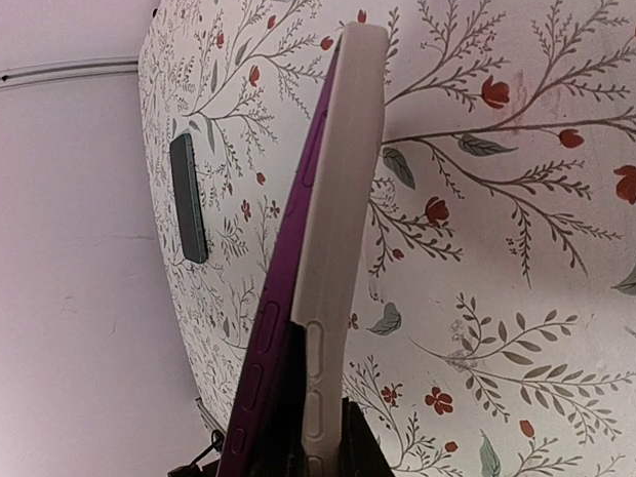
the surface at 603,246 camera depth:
8.5 cm
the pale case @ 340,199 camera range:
7.3 cm
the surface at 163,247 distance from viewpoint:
57.2 cm
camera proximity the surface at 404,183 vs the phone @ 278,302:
The phone @ 278,302
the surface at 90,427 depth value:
54.5 cm
